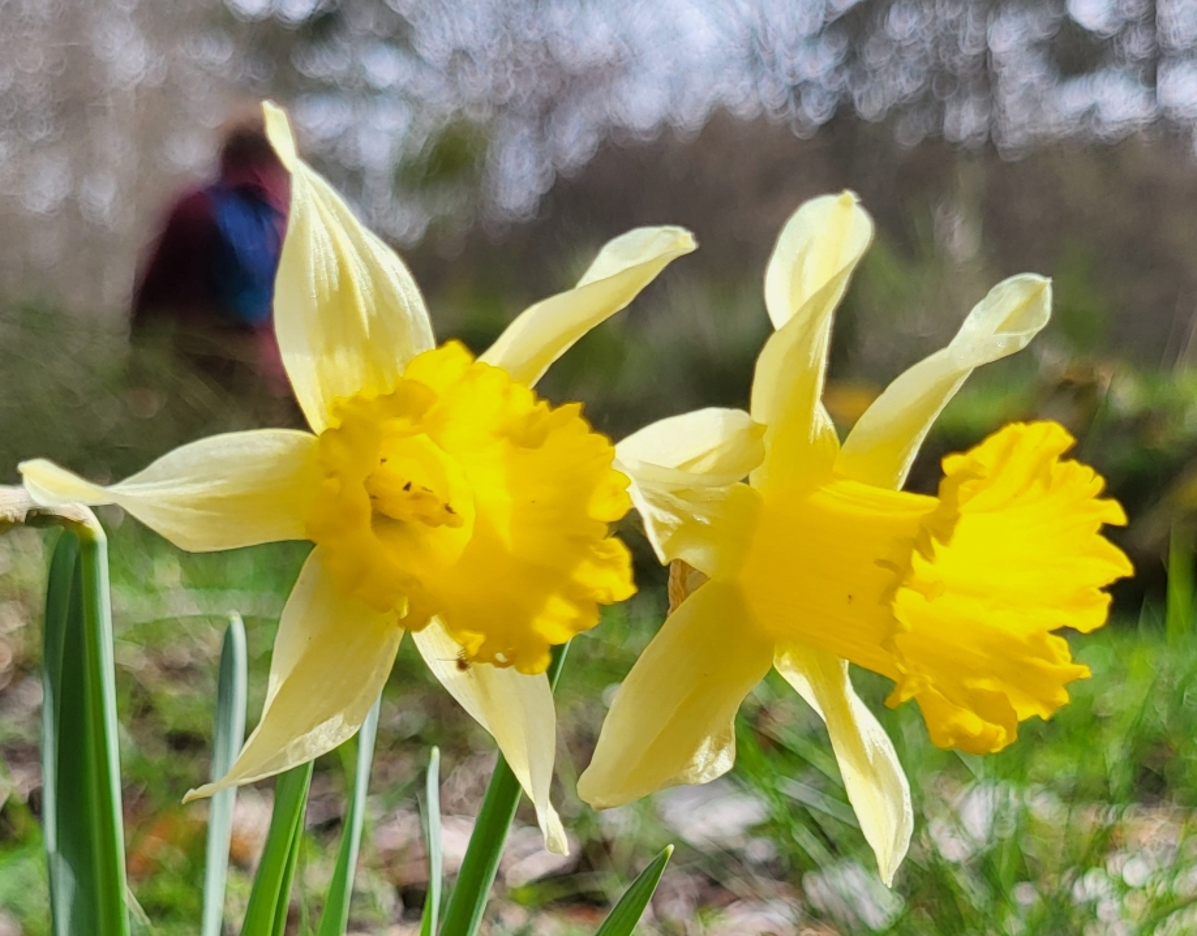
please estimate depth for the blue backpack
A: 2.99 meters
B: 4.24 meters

B

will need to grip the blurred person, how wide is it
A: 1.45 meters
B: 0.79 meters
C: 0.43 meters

C

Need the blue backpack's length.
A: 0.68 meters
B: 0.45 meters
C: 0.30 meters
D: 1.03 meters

B

